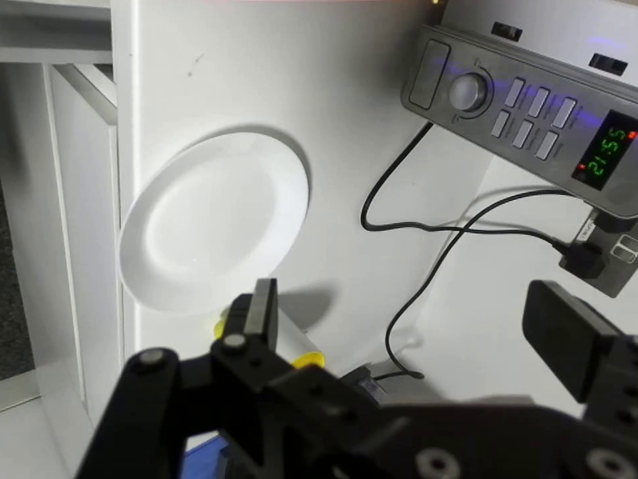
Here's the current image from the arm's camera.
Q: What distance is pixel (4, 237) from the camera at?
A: That's 1.202 m.
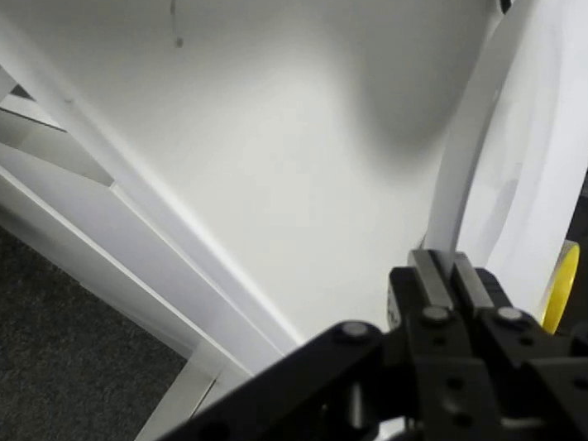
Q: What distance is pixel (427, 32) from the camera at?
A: That's 0.328 m.
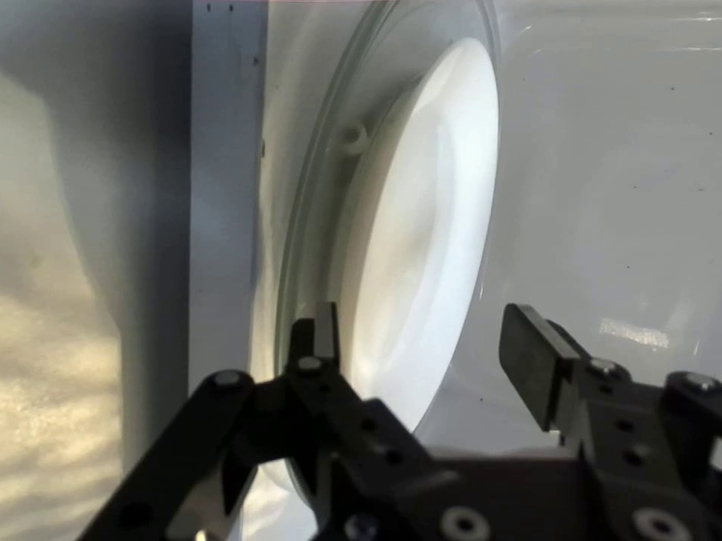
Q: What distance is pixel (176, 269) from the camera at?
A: That's 0.183 m.
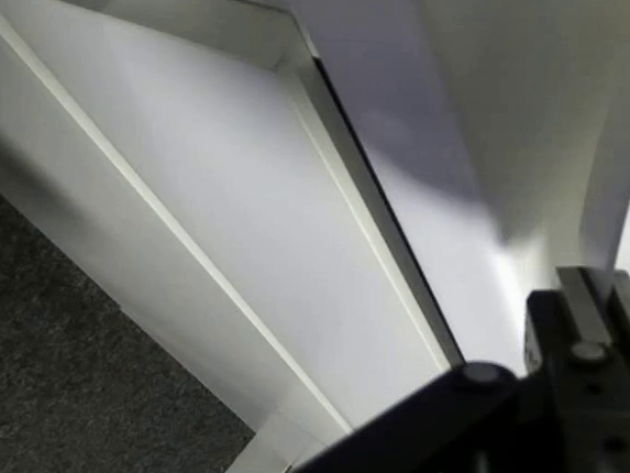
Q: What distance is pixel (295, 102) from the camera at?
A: That's 0.199 m.
